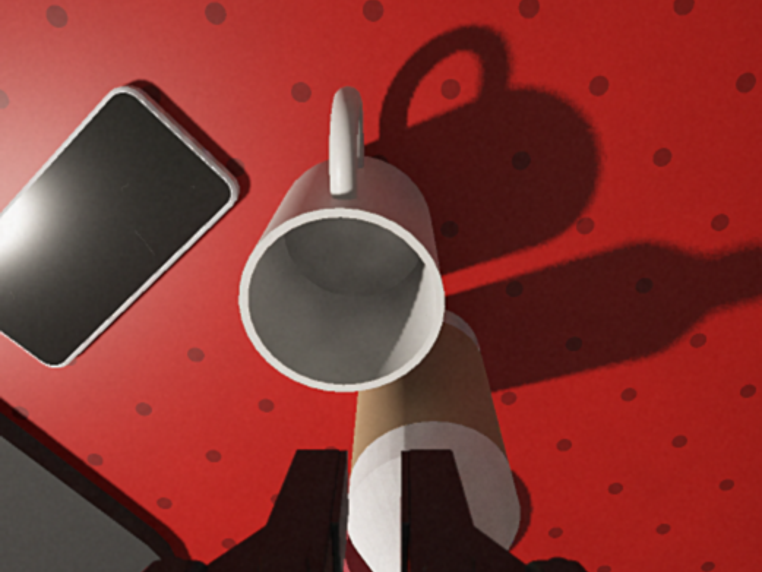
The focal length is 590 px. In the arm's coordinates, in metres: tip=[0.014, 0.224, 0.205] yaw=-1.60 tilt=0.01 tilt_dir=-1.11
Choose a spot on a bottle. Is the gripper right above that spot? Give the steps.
Bottle: at (427, 420)
Spot straight below the gripper: (386, 191)
Offset right in the image ≈ 0.017 m
Offset up in the image ≈ -0.064 m
Image right, in the arm's axes = (cos(yaw), sin(yaw)) = (cos(-1.60), sin(-1.60)) = (-0.029, -1.000)
Image up, in the arm's axes = (-sin(yaw), cos(yaw)) = (1.000, -0.029)
Move = offset right × image right + offset up × image up = 0.017 × (-0.029, -1.000) + (-0.064) × (1.000, -0.029) = (-0.064, -0.015) m
New position = tip + move = (0.014, 0.224) + (-0.064, -0.015) = (-0.050, 0.209) m
Length of the move = √((-0.064)² + (-0.015)²) = 0.066 m
Lined up (within 0.02 m)? 0.066 ≥ 0.02, so no
